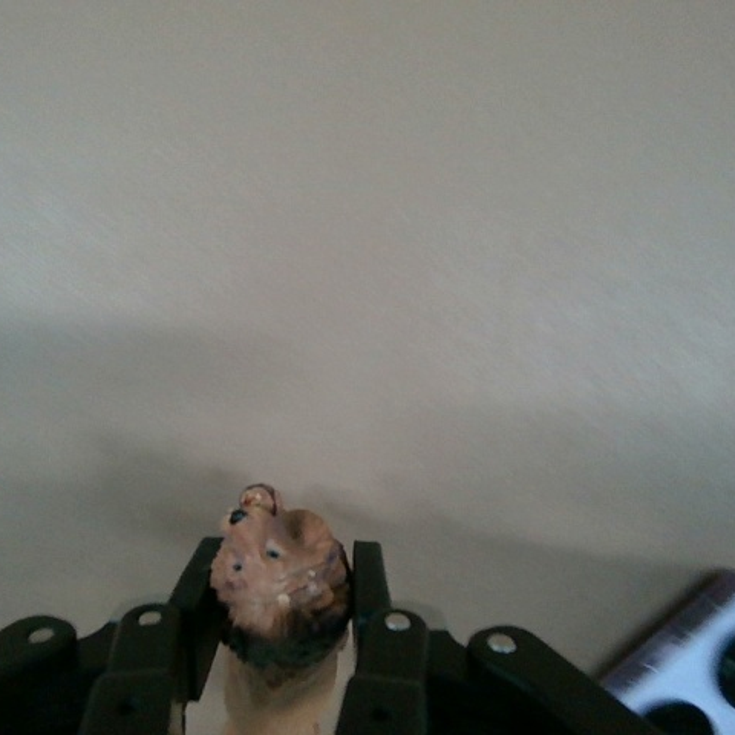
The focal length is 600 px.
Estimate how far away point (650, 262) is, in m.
0.212
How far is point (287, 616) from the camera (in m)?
0.123
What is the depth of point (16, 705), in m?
0.099
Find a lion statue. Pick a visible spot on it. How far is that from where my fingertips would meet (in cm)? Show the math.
Where the fingertips would meet: pixel (289, 598), depth ≈ 16.4 cm
Lion statue: pixel (279, 573), depth ≈ 12.5 cm
Ahead = object depth − fingertip depth = 12.5 − 16.4 = -3.9 cm
Right of the fingertips ≈ 0.0 cm
Down from the fingertips ≈ -2.0 cm
Straight-line distance = √(ahead² + right² + down²) = √((-3.9)² + 0.0² + (-2.0)²) = 4.4 cm
